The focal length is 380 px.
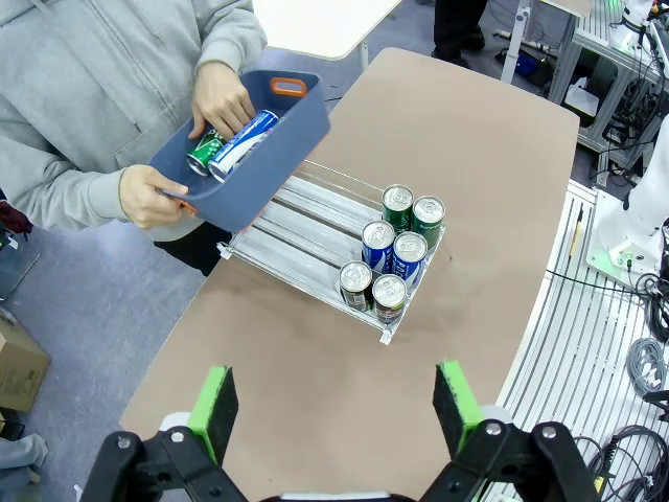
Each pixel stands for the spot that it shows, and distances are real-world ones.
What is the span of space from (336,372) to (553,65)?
258.2 cm

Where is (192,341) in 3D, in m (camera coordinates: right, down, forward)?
(-0.279, 0.169, 0.681)

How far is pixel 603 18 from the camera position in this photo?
47.66 inches

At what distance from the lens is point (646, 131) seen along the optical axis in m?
1.417

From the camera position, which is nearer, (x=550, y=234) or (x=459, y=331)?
(x=459, y=331)

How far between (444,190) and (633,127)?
177.5cm

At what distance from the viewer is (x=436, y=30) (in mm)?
1960

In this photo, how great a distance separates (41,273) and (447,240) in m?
2.390

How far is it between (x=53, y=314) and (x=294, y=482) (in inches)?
76.96

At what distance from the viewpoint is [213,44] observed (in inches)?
22.01

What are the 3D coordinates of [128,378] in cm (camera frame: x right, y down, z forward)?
(-99.5, 59.1, 153.8)

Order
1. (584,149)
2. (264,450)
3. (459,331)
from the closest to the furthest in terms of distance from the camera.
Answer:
(264,450) → (459,331) → (584,149)

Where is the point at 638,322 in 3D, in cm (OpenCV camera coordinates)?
(75.3, 17.1, 71.3)

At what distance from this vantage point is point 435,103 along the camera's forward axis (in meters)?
0.873

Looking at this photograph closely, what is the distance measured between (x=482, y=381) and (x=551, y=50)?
8.737ft

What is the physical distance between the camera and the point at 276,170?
0.551m

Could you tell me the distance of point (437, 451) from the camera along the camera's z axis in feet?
1.827

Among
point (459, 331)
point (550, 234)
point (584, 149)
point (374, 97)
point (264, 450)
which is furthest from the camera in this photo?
point (584, 149)

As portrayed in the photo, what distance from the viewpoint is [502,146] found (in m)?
0.799

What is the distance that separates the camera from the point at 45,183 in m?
0.492

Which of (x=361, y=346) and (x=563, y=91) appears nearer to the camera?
(x=361, y=346)

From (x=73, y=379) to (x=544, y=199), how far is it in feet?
7.032

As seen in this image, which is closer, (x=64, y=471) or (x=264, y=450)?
(x=264, y=450)
